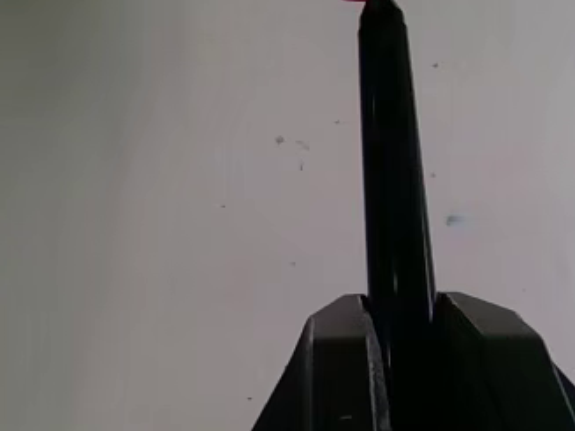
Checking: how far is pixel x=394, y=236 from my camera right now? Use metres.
0.094 m
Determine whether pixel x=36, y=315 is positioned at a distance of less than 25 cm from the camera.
yes
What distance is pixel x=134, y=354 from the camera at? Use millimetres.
169 mm
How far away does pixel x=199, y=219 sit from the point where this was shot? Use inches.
7.4 in
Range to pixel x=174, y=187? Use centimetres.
19.2 cm
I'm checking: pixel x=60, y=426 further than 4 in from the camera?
yes
